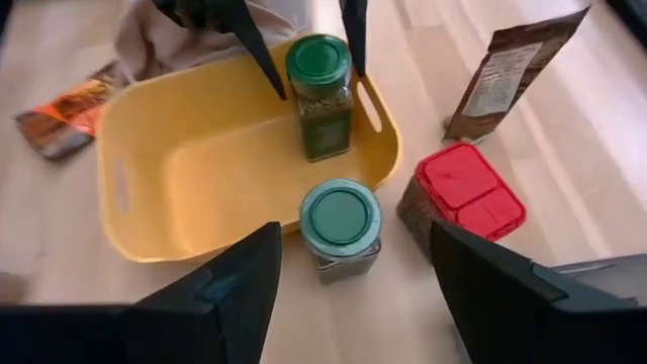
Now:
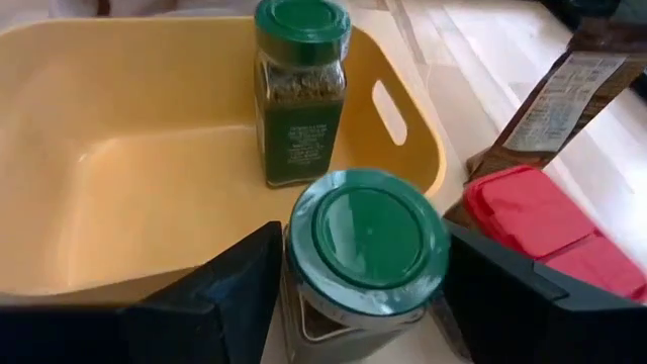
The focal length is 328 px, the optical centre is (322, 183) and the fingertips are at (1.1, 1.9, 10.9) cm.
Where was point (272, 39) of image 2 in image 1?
[300, 83]
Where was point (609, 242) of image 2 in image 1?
[506, 190]
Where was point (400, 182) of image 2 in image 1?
[357, 186]
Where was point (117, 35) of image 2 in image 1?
[179, 84]
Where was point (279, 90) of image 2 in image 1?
[308, 109]
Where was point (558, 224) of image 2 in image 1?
[473, 184]
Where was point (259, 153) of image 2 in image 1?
[299, 142]
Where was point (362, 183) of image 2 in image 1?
[336, 188]
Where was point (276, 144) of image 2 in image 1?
[310, 138]
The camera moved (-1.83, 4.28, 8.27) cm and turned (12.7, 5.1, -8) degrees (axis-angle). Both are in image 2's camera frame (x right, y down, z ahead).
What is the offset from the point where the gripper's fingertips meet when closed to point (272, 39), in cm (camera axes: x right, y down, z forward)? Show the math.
In image 1: (300, 83)
Lens distortion: small
Without the rotation = (300, 83) rotated by (-12.7, -5.1, 8) degrees = (281, 154)
Shift in y = 154 - 39 = 115 px
Pixels from centre = 154 - 183 = -29 px
Depth = (focal length * move down - pixels from centre * move ahead) / shift = (328 * 4.28 - (-29) * 8.27) / 115 = (1403.84 - (-239.83)) / 115 = 1643.67 / 115 = 14.3 cm
Right of the camera = (x - centre x) * depth / focal length = (272 - 322) * 14.3 / 328 = -2.2 cm
Down from the camera = (y - centre y) * depth / focal length = (39 - 183) * 14.3 / 328 = -6.3 cm
From the fingertips = (right, down, depth) - fingertips = (-2.2, -6.3, 14.3) - (1.1, 1.9, 10.9) = (-3.3, -8.2, 3.4) cm
Between the fingers? no
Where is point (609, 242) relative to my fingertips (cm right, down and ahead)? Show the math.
In image 1: (506, 190)
Lens distortion: small
Without the rotation = (506, 190) rotated by (-12.7, -5.1, 8) degrees = (468, 286)
Shift in x = 468 - 609 = -141 px
Pixels from centre = 468 - 322 = 146 px
Depth = (focal length * move right - pixels from centre * move ahead) / shift = (328 * (-1.83) - 146 * 8.27) / (-141) = (-600.24 - 1207.42) / (-141) = -1807.66 / (-141) = 12.8 cm
Right of the camera: about 11.4 cm
Down from the camera: about 2.3 cm
From the fingertips = (right, down, depth) - fingertips = (11.4, 2.3, 12.8) - (1.1, 1.9, 10.9) = (10.3, 0.4, 1.9) cm
Between the fingers? no
